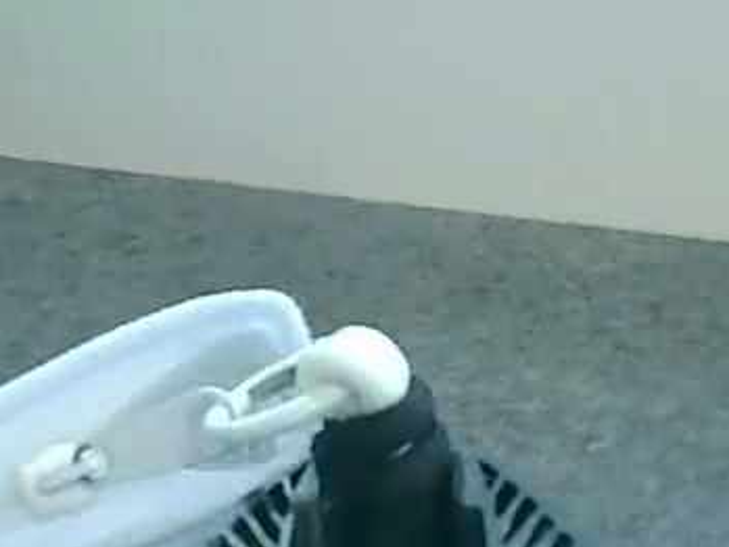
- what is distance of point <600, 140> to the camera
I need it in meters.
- 0.513 m.
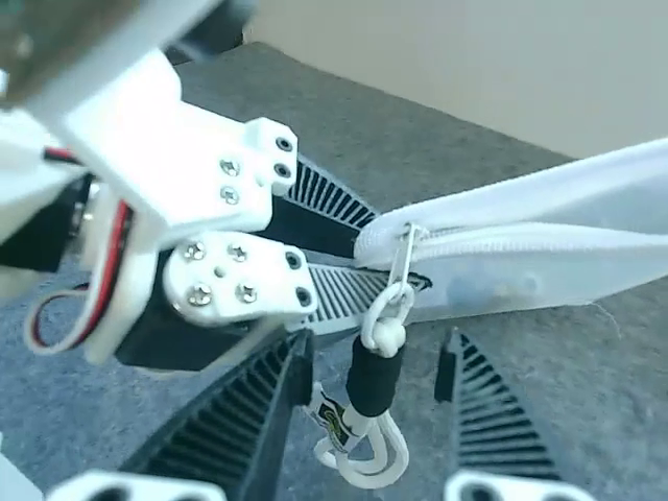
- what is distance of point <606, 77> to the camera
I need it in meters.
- 0.454 m.
